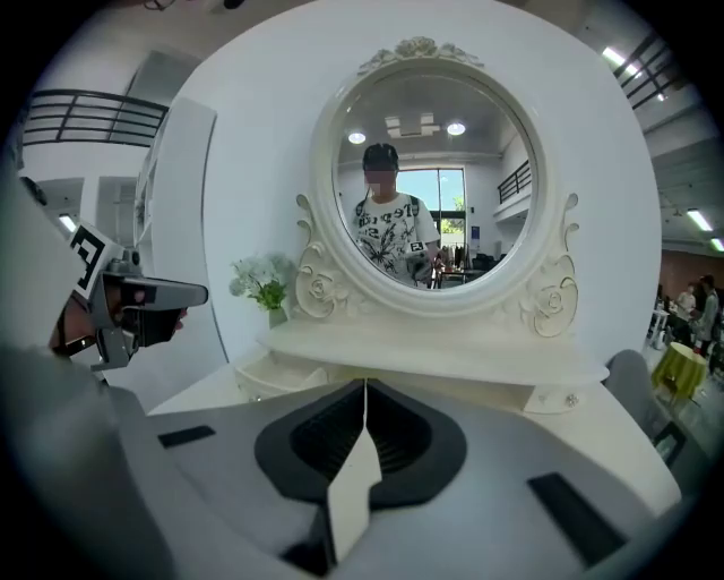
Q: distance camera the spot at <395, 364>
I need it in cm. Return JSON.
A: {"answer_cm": 26.3}
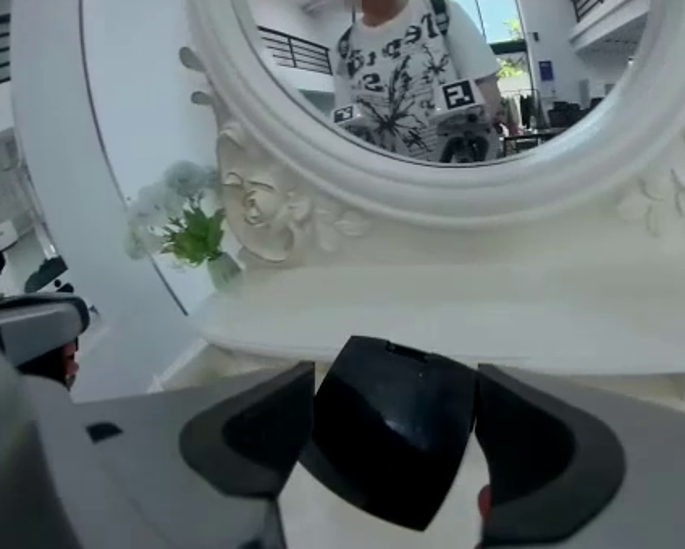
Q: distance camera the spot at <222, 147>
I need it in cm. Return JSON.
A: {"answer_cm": 27.8}
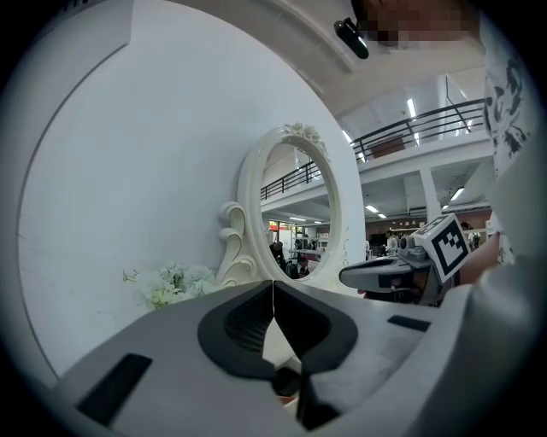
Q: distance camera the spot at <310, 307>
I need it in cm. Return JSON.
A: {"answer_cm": 6.5}
